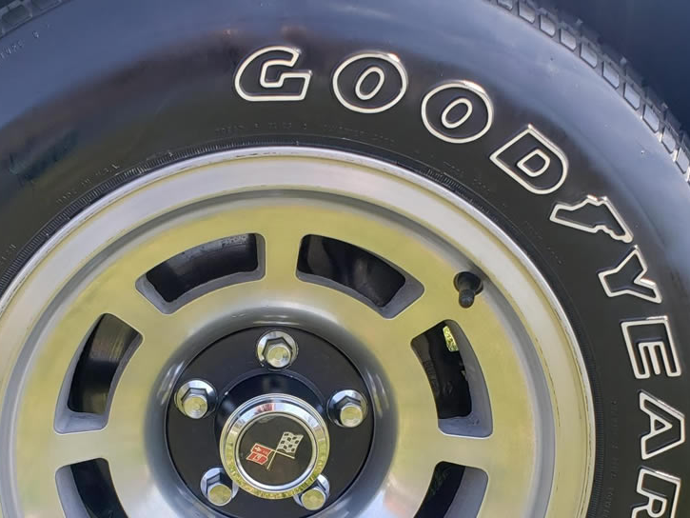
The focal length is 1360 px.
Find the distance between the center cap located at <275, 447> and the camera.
approx. 94.8 centimeters
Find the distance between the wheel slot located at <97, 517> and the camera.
approx. 103.0 centimeters
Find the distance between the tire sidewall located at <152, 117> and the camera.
approx. 81.9 centimeters
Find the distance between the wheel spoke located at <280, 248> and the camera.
approx. 88.2 centimeters
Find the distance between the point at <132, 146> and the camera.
approx. 82.3 centimeters
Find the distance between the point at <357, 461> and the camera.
approx. 97.6 centimeters
